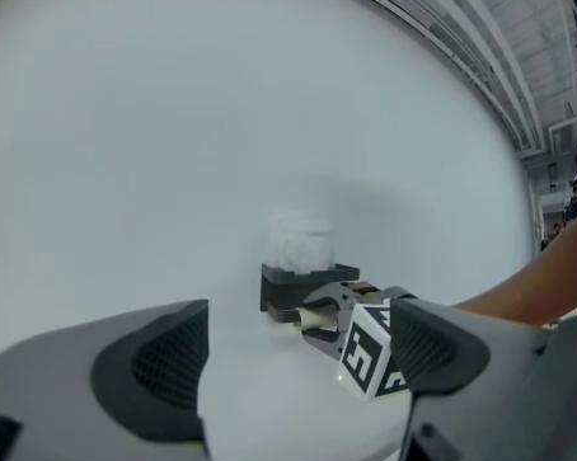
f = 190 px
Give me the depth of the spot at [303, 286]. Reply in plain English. The spot at [303, 286] sits about 31.5 cm away.
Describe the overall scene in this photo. A gripper with two dark-padded jaws faces a plain, pale surface. Ahead of it are a dark fixture with something white and crumpled on top, and a second gripper-like device carrying a cube with black-and-white markers. An arm reaches in from the right, and part of an industrial-looking ceiling shows in the upper right corner.
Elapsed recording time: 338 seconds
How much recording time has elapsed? The elapsed recording time is 338 seconds.
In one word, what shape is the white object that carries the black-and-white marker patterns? Cube
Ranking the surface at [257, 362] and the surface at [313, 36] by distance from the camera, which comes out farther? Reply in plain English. The surface at [313, 36] sits farther back.
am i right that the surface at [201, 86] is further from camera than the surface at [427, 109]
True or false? false
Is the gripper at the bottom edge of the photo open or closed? The gripper is open.
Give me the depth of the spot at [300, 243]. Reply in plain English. I'd estimate 32.1 cm.
